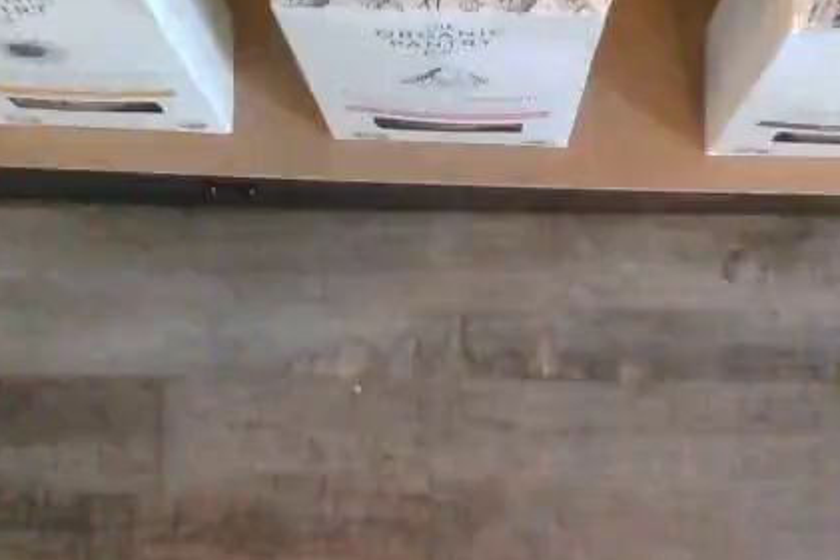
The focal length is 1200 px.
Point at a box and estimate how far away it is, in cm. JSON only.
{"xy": [425, 40], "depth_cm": 45.4}
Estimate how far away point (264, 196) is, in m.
0.66
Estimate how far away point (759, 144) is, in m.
0.59
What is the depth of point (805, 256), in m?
0.68
